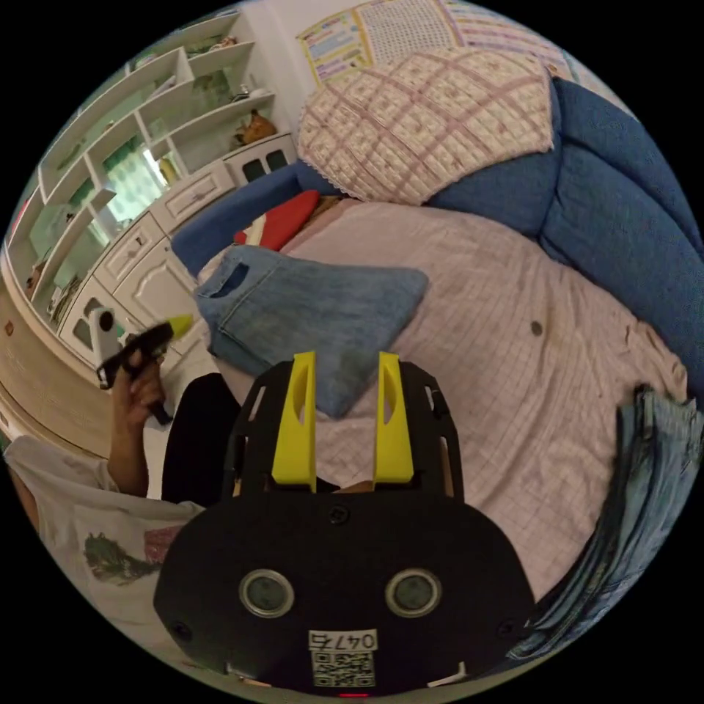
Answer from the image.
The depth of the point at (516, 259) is thirty-four centimetres.
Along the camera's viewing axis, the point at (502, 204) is thirty-four centimetres out.
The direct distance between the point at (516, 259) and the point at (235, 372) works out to sixty-four centimetres.
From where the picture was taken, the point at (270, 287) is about forty-four centimetres away.
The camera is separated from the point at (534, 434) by nineteen centimetres.
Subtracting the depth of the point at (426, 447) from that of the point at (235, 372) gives thirty centimetres.
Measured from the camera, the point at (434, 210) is forty-eight centimetres away.
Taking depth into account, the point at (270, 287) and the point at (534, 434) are fifty-six centimetres apart.
